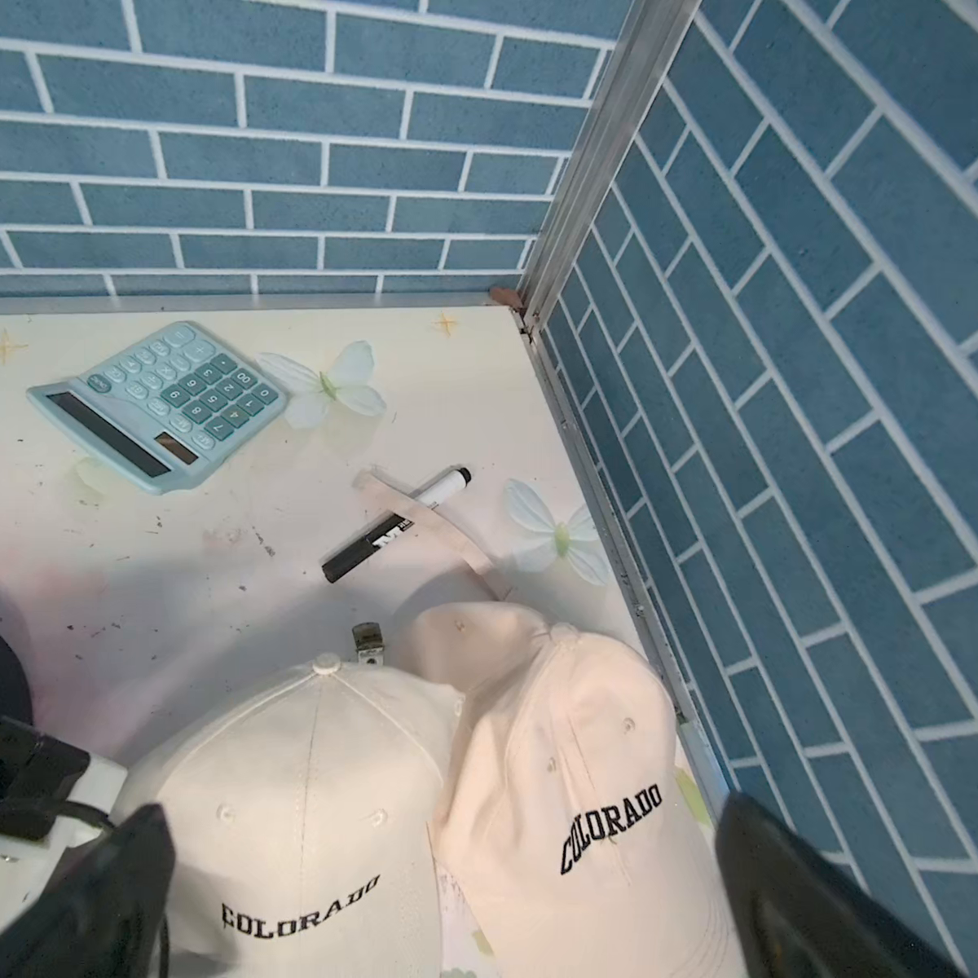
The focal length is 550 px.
Operator: Which sideways direction should the gripper take to stay clear of the marker near [363, 549]?
A. right
B. left
Robot: A
Operator: In the picture, would the calculator near [157, 407] be moved right or left to get to the marker near [363, 549]?
A. left
B. right
Robot: B
Operator: The calculator near [157, 407] is where the cream cap near [573, 761] has to end up. Which way does it move, left or right?
A. left
B. right
Robot: A
Operator: Which horizontal direction does the calculator near [157, 407] take toward the cream strap near [438, 535] in this image, right or left?
A. right
B. left
Robot: A
Operator: For moving the calculator near [157, 407] to the cream cap near [573, 761], state the direction in the image: up or down.
A. up
B. down
Robot: B
